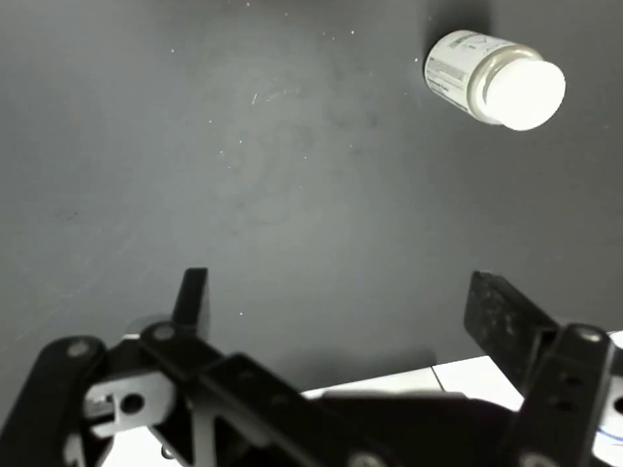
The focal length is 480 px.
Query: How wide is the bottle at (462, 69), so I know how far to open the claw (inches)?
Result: 2.0 inches
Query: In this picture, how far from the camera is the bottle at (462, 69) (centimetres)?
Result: 31.8 centimetres
